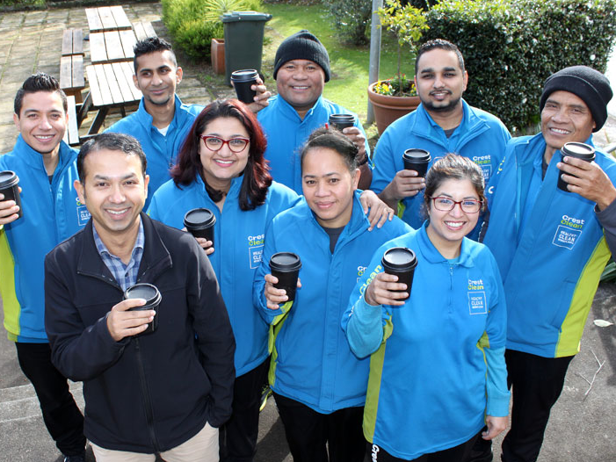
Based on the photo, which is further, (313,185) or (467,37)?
(467,37)

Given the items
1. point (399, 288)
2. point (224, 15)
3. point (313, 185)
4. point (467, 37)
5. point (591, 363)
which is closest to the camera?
point (399, 288)

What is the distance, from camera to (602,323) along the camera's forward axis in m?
5.09

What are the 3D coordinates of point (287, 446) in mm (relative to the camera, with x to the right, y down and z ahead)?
(-140, 1492, 3936)

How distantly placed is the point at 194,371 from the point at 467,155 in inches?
86.5

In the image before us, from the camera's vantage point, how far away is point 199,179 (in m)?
3.10

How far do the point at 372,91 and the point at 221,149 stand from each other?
554 centimetres

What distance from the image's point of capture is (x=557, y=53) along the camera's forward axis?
333 inches

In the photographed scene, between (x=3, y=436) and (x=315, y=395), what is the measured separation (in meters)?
2.40

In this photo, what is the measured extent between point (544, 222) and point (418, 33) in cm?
529

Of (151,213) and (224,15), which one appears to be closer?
(151,213)

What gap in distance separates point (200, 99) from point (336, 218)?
7.74m

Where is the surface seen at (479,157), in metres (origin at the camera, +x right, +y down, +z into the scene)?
(1.10, -0.47, 3.69)

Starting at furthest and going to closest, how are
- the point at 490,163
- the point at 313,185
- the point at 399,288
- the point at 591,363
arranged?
the point at 591,363, the point at 490,163, the point at 313,185, the point at 399,288

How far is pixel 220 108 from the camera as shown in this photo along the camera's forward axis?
3.03m

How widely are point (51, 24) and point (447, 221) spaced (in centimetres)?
1586

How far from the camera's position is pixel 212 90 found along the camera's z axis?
34.5 ft

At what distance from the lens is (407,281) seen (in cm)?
234

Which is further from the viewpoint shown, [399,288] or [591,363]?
[591,363]

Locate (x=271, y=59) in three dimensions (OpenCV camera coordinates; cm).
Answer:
(-77, -368, 1228)

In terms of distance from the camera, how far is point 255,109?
4.27 metres

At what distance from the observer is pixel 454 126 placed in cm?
379

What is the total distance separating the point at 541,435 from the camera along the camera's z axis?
10.9 feet
